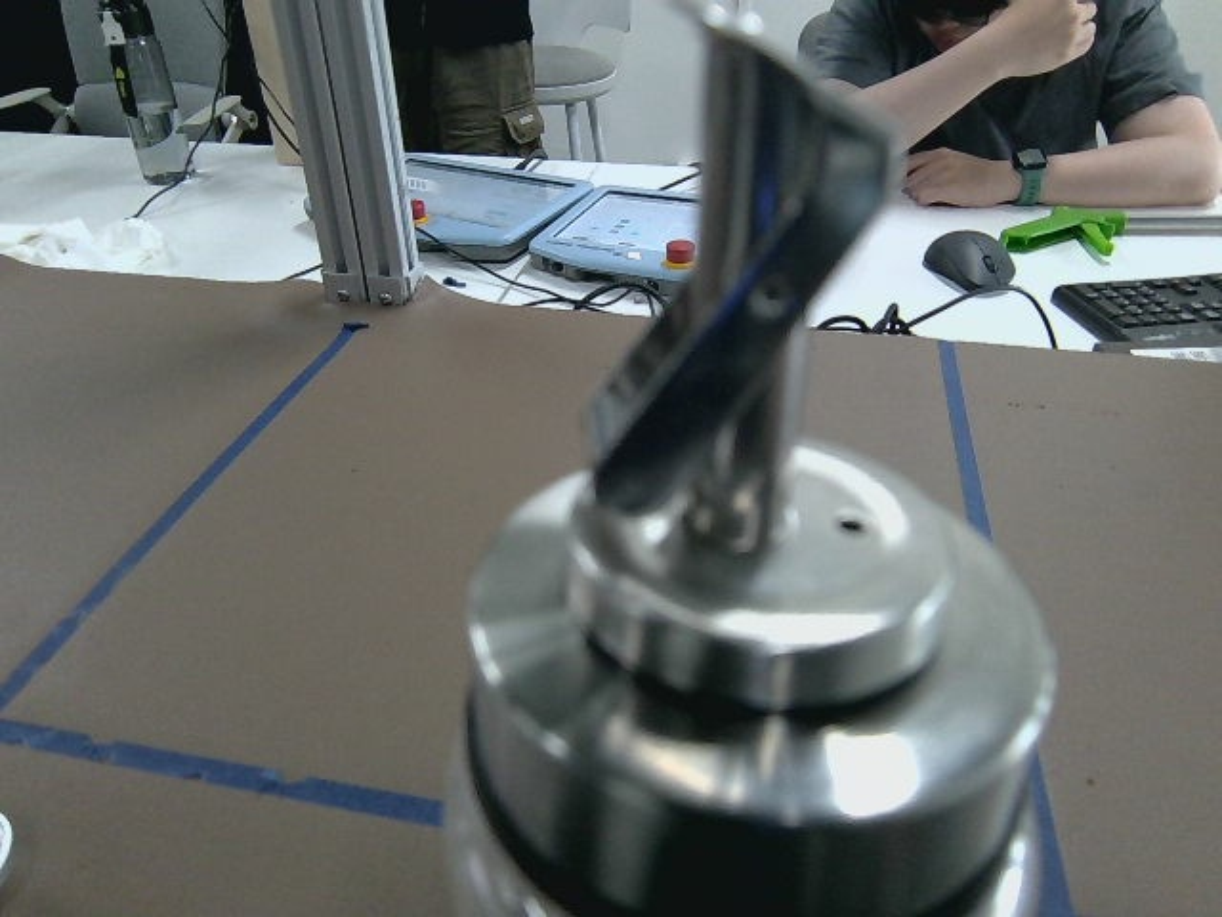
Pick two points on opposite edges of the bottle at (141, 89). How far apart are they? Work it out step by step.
Real size ≈ 6.6 cm
Edges: (119, 96), (170, 82)
Size in the image = √((170 - 119)² + (96 - 82)²) = 53 px
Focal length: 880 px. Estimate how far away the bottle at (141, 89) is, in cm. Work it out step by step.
Depth = focal length · real size / size in the image = 880 · 6.6 / 53 = 109.6 cm
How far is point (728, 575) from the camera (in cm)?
15.8
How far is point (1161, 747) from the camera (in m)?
0.33
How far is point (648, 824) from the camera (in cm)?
15.1
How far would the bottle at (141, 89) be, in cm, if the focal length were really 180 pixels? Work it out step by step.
Depth = focal length · real size / size in the image = 180 · 6.6 / 53 = 22.4 cm
